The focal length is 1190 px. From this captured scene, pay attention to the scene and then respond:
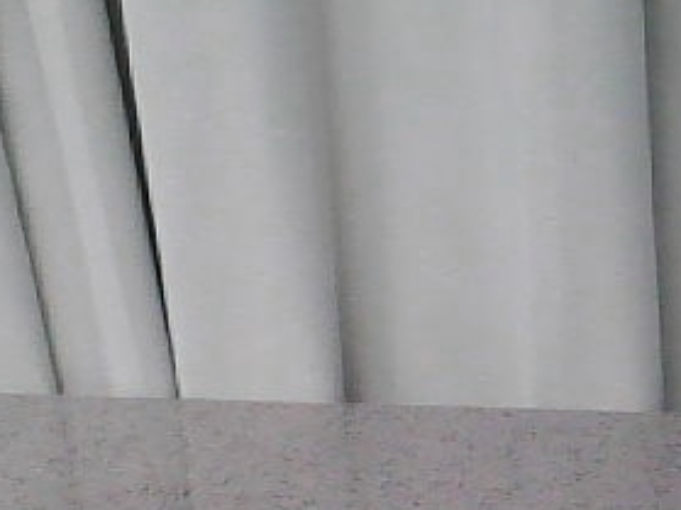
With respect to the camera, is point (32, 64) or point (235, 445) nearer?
point (235, 445)

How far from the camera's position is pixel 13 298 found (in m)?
0.68

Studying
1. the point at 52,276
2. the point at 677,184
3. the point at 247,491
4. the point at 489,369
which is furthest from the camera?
the point at 52,276

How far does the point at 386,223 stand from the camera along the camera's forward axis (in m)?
0.64

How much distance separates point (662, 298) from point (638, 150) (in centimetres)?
7.9

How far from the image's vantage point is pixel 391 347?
0.65m

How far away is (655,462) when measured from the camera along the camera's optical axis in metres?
0.54

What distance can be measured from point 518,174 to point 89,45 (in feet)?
0.75

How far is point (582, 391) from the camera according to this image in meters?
0.60

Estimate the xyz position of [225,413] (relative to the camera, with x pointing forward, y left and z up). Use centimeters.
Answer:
(63.3, 6.1, -8.5)

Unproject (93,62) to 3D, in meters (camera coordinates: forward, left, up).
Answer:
(0.625, 0.126, 0.098)

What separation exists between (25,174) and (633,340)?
0.34m

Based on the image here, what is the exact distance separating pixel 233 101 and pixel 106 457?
0.19 meters

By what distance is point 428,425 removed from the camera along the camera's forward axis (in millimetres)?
598

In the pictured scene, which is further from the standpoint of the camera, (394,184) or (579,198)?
(394,184)

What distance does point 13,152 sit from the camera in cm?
67.0

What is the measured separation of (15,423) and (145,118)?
0.18 meters

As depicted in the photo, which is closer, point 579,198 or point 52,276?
point 579,198

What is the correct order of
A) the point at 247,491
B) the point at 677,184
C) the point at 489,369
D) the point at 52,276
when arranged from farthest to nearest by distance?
1. the point at 52,276
2. the point at 489,369
3. the point at 677,184
4. the point at 247,491

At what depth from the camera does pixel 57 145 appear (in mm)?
655

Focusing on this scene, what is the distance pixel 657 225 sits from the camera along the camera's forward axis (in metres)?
0.59

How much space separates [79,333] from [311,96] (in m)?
0.20

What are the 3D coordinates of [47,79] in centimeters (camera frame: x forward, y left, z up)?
(63.7, 15.3, 9.1)
